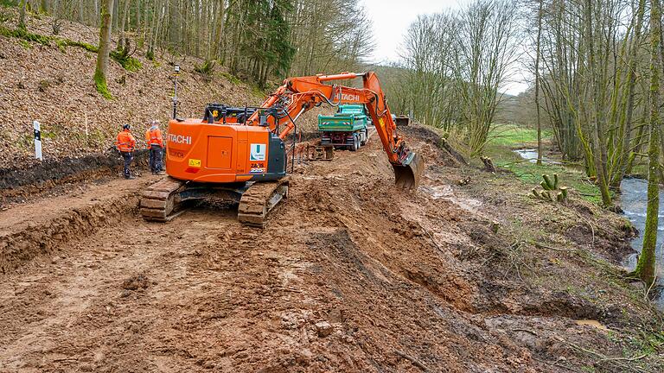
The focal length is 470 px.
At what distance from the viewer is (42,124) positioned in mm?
10938

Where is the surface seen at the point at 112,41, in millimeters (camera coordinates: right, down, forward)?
(-9650, -6376, 20906)

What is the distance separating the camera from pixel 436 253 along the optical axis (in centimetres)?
909

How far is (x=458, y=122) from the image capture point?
110ft

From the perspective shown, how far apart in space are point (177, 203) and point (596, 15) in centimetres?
1542

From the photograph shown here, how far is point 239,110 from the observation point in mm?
8984

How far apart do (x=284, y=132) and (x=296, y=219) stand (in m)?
2.52

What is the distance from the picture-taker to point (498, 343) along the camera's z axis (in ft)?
20.2

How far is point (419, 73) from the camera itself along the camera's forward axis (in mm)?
36156

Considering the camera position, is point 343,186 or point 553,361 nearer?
point 553,361

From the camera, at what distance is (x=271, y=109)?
9102 millimetres

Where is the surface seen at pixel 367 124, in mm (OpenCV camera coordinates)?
(1845, -3179, 24422)

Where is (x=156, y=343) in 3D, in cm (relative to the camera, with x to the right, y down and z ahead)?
(-164, 146, 441)

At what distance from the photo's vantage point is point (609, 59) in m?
20.2

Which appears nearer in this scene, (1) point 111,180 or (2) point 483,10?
(1) point 111,180

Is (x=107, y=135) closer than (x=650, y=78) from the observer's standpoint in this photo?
No

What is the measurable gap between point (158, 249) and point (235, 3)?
20.4m

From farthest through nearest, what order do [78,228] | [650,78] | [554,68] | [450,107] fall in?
1. [450,107]
2. [554,68]
3. [650,78]
4. [78,228]

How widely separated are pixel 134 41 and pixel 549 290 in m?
21.4

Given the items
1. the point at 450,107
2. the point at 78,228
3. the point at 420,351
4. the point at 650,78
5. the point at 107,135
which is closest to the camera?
the point at 420,351

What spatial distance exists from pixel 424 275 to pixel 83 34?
17837 mm

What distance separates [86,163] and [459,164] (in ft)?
56.1

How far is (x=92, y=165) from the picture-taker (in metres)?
11.2
